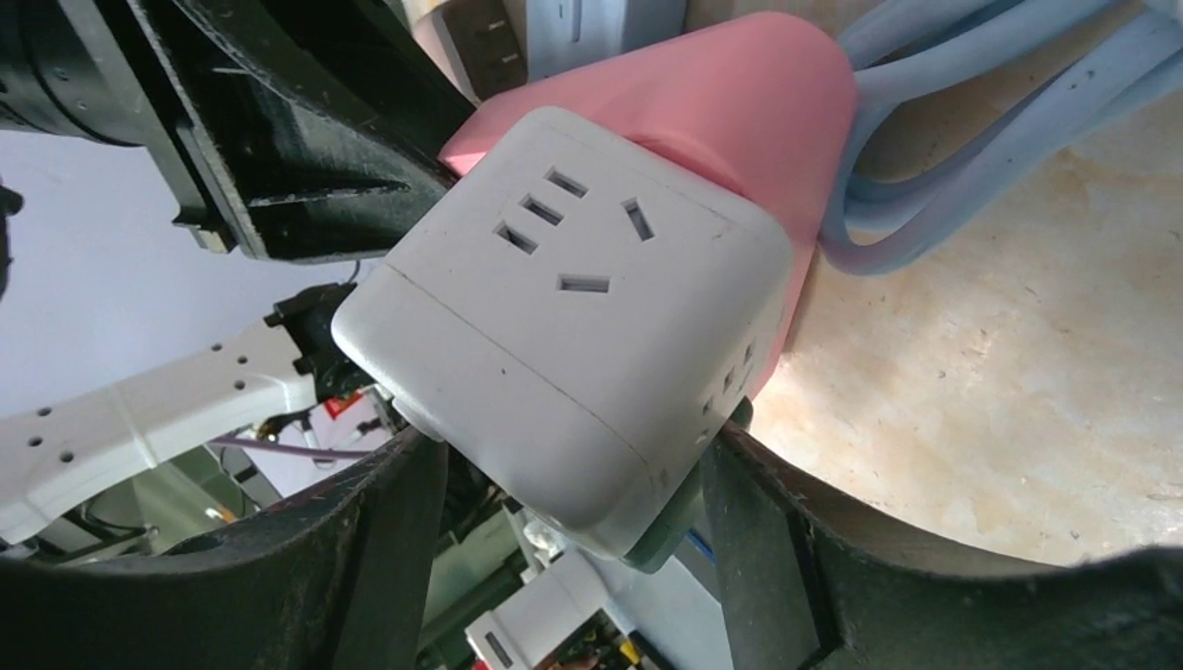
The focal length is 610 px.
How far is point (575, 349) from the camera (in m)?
0.097
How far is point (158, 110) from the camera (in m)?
0.162
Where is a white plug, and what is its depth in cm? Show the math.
Pixel: (560, 321)
Opposite edges: (466, 455), (679, 166)
Size in the image = √((679 − 466)² + (455 − 166)²) = 359 px
Real size ≈ 6.0 cm
Depth = focal length × real size ÷ size in the image = 610 × 6.0 ÷ 359 = 10.2 cm
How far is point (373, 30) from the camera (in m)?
0.190
